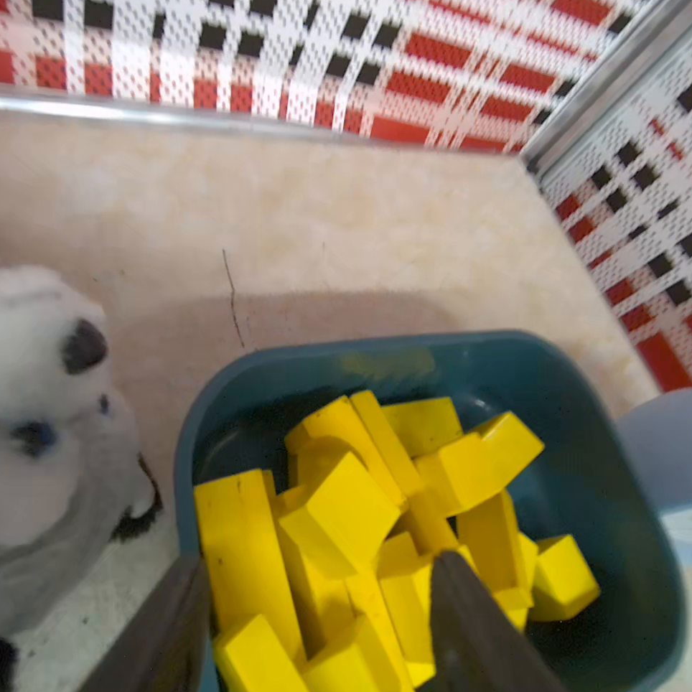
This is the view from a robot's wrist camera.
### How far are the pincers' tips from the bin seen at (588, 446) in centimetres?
24.7

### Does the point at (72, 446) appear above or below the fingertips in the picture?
above

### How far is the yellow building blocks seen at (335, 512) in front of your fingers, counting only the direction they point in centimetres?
6.6

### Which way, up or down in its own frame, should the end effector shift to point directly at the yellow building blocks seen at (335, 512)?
down

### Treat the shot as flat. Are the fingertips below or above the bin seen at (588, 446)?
below

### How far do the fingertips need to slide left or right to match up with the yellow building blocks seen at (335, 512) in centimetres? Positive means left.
-0.8

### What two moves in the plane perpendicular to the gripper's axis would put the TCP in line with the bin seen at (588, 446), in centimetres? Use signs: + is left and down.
[-16.0, 10.9]

